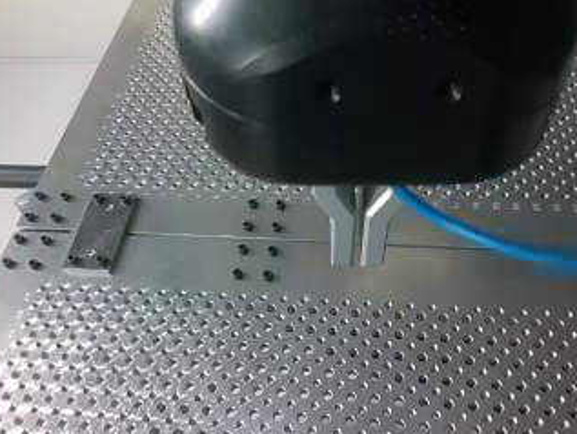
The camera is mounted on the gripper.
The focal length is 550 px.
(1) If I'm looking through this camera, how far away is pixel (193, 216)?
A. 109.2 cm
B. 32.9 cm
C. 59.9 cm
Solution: C
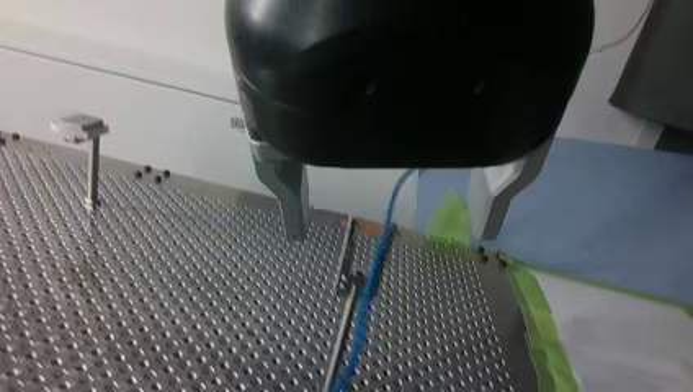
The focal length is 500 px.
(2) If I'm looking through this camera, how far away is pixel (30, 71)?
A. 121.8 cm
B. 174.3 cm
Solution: A
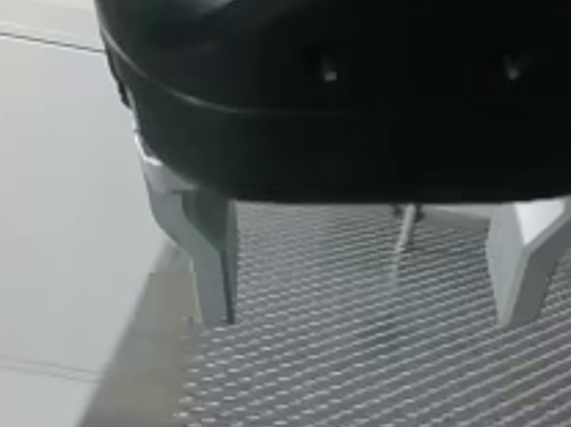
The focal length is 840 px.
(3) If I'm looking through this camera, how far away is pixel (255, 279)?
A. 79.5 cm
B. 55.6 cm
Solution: A
